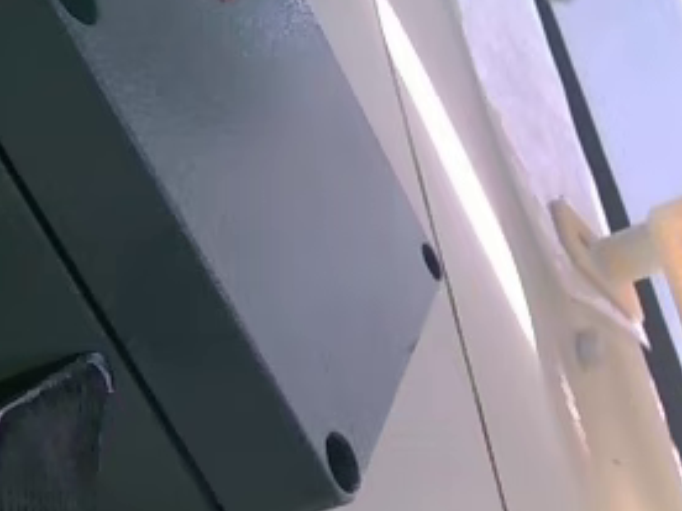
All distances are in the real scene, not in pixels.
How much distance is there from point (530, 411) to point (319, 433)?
276 millimetres

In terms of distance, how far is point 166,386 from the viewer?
0.11m

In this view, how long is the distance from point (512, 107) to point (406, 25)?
0.389 feet

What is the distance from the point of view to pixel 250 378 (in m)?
0.11

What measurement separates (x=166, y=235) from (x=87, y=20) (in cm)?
2.5

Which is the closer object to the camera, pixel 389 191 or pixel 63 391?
pixel 63 391

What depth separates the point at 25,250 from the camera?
10.8 centimetres

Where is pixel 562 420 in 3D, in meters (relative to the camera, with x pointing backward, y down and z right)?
(-0.414, 0.071, 0.095)

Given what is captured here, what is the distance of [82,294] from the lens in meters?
0.11

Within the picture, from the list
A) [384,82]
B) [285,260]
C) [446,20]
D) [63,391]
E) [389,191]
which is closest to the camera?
[63,391]

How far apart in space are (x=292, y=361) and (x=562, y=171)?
1.710 ft

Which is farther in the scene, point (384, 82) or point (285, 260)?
point (384, 82)

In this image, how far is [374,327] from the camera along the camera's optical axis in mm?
137

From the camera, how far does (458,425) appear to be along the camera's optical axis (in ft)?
0.99

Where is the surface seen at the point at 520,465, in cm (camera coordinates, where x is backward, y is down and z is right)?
(-33.6, 7.3, 6.2)

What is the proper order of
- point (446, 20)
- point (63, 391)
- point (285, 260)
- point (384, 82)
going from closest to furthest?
point (63, 391) < point (285, 260) < point (384, 82) < point (446, 20)

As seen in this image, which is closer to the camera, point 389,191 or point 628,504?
point 389,191

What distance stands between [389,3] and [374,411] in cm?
33.9

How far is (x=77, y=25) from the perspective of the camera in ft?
0.33

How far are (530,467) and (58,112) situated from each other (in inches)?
10.90

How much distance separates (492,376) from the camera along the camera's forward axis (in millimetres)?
348

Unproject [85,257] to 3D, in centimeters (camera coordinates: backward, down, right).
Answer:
(-10.6, 0.0, -2.8)

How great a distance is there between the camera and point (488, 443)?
1.052 ft
